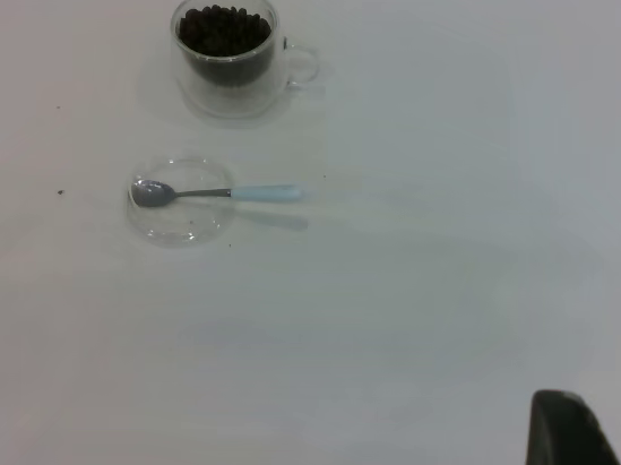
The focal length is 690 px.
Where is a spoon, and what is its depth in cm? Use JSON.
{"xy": [147, 192], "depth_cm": 55.7}
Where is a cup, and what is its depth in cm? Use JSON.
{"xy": [230, 86], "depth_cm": 58.6}
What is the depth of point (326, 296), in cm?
52.1
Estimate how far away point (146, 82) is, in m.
0.631
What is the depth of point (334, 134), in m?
0.606
